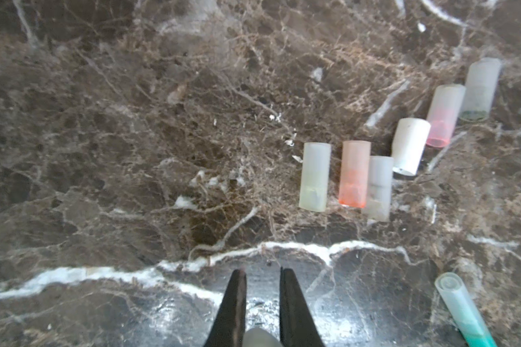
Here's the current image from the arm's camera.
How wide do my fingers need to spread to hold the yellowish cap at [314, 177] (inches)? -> I'd estimate 0.6 in.
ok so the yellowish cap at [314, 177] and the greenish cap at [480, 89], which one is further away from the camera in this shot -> The farther one is the greenish cap.
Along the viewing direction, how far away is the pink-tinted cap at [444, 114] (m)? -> It's about 0.140 m away.
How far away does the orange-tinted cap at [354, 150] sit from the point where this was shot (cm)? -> Approximately 13.0 cm.
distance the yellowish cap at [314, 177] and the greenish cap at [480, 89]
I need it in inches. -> The distance is about 5.1 in.
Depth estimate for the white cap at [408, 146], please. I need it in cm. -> Approximately 13.4 cm.
